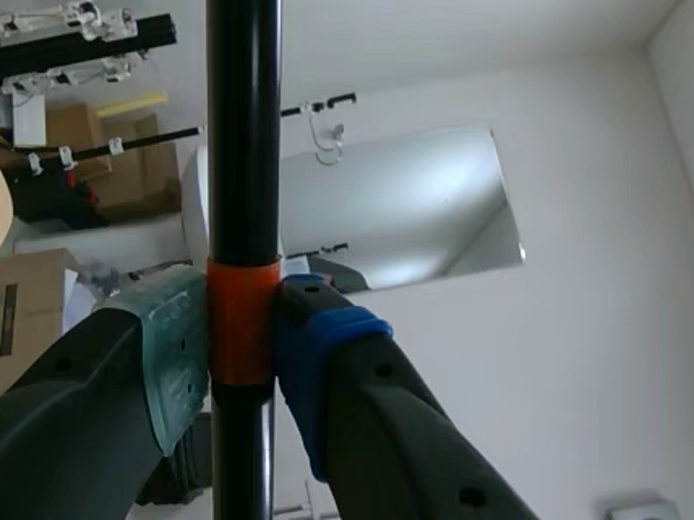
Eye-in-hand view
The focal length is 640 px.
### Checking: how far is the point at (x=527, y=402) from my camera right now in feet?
~7.8 feet.

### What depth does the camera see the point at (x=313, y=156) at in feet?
~8.6 feet.

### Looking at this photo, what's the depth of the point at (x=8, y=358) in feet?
~6.0 feet.

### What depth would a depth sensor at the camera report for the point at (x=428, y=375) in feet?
~8.0 feet.

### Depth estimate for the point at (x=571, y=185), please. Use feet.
~8.4 feet.

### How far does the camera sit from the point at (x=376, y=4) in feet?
~6.8 feet.

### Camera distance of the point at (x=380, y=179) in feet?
~8.6 feet.

